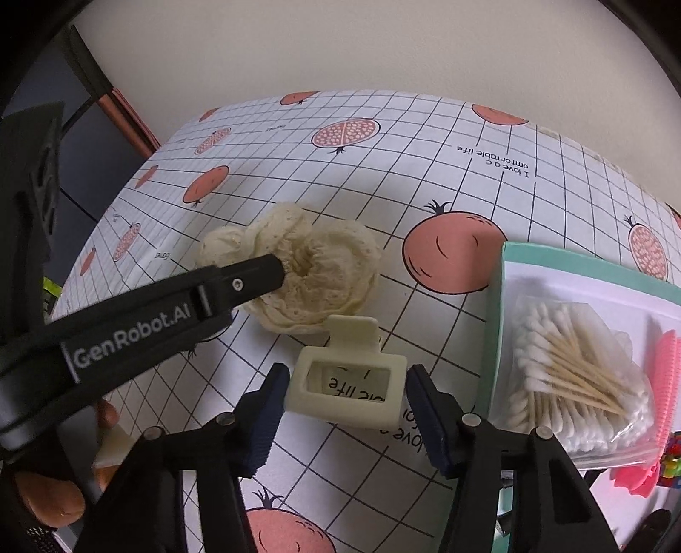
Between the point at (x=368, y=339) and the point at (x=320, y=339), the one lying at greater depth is the point at (x=320, y=339).
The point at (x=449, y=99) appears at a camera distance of 22.3 centimetres.
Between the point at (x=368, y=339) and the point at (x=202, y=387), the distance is 12.3 centimetres.
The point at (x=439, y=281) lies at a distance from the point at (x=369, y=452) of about 10.1 centimetres.
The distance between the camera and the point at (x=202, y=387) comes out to 15.5 centimetres.
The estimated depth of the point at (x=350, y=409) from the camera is 9.8 centimetres.
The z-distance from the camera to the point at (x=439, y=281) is 14.4 centimetres.
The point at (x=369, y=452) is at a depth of 11.6 centimetres.
